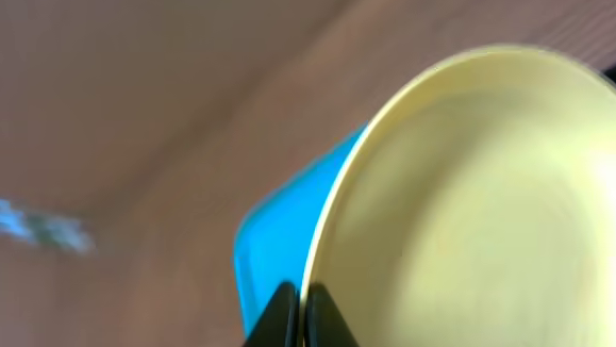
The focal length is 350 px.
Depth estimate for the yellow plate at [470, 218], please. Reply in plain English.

It's 12.5 centimetres away.

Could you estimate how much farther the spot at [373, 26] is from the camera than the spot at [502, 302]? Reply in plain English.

I'd say 35.1 centimetres.

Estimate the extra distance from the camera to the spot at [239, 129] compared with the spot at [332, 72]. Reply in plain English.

About 8.4 centimetres.

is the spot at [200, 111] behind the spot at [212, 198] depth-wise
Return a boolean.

True

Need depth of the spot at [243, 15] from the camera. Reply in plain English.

Depth: 51.2 centimetres.

